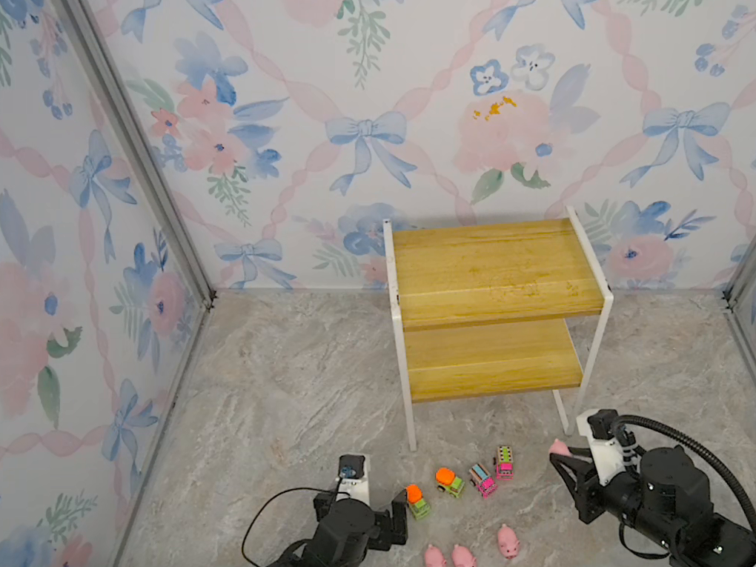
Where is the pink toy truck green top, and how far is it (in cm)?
(505, 466), 93.5 cm
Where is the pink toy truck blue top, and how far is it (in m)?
(479, 475), 0.920 m
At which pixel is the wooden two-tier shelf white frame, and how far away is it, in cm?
(473, 300), 76.1 cm
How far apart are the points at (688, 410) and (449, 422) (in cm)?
44.9
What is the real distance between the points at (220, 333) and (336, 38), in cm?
61.7
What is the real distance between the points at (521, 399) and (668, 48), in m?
0.631
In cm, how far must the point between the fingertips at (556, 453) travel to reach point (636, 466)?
11.3
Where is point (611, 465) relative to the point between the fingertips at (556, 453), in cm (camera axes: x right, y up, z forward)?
4.8, 0.3, -10.3
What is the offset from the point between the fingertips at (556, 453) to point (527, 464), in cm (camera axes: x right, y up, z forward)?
-1.5, -5.0, 16.6
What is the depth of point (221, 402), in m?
1.052
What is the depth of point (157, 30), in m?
0.843
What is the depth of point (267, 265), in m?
1.207
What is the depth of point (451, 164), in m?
1.026
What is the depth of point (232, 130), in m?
0.964
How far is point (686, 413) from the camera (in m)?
1.037
